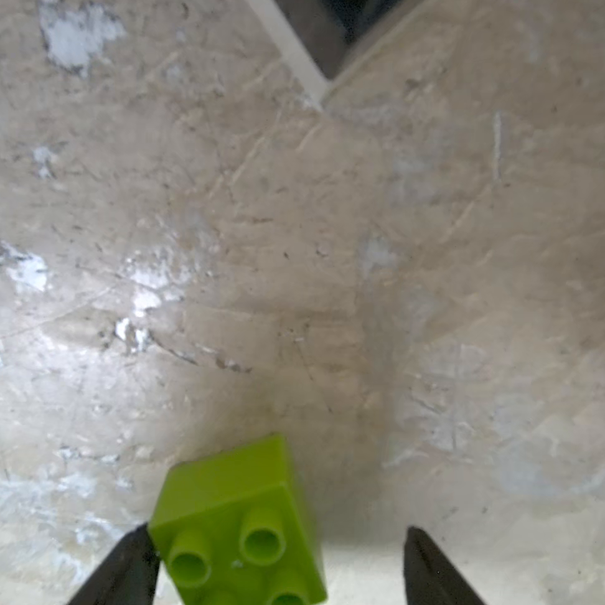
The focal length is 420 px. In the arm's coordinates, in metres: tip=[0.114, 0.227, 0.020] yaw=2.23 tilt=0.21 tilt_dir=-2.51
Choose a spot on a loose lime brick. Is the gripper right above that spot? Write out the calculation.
Loose lime brick: at (239, 538)
Going straight down, the gripper lands at: (274, 555)
Offset right in the picture: about -0.007 m
Offset up in the picture: about 0.011 m
Picture right, in the arm's axes = (cos(yaw), sin(yaw)) = (cos(2.23), sin(2.23)) = (-0.612, 0.790)
Picture up, in the arm's axes = (-sin(yaw), cos(yaw)) = (-0.790, -0.612)
Move = offset right * picture right + offset up * picture up = -0.007 * (-0.612, 0.790) + 0.011 * (-0.790, -0.612) = (-0.004, -0.012) m
Goal = tip + move = (0.114, 0.227) + (-0.004, -0.012) = (0.110, 0.215) m
Distance to move = sqrt((-0.004)^2 + (-0.012)^2) = 0.013 m
Lined up (within 0.02 m)? 0.013 < 0.02, so yes
